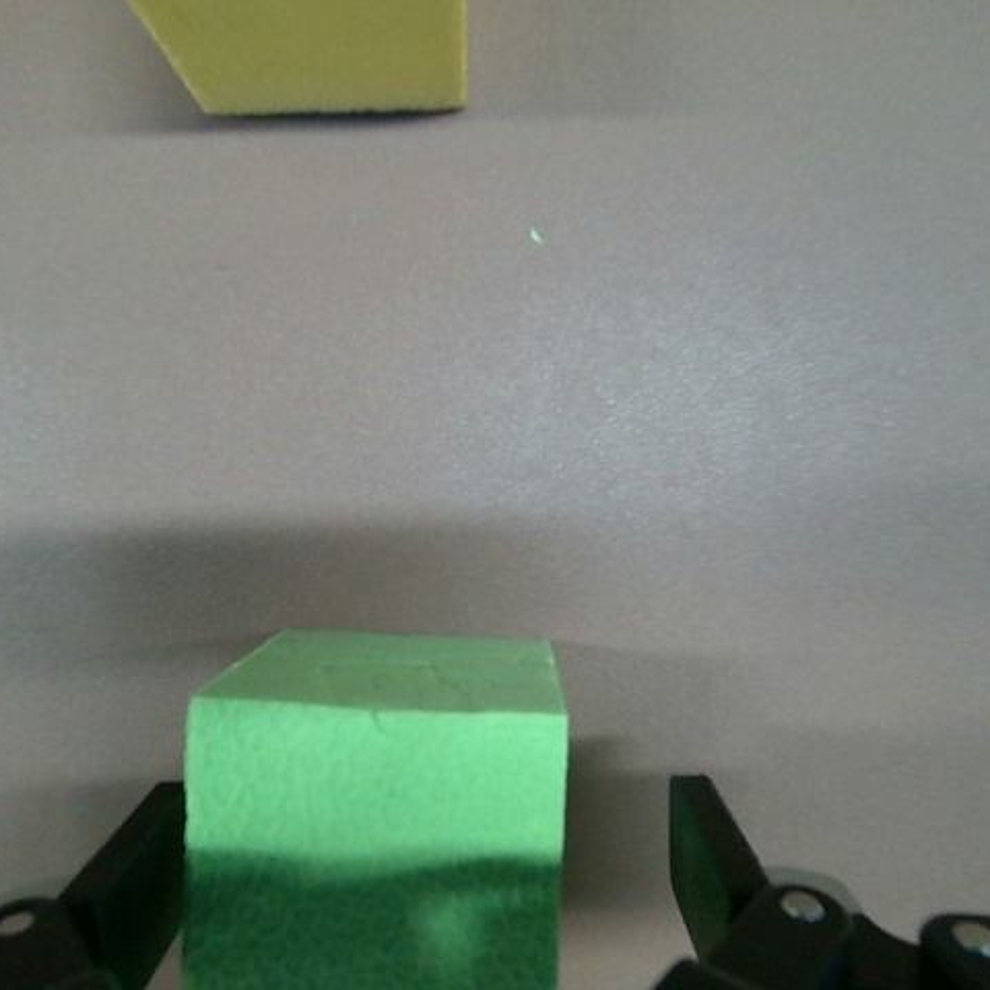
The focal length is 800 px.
How far are the gripper fingertips from the green block at pixel (376, 795) (millimeters)? Number only. Answer: 41
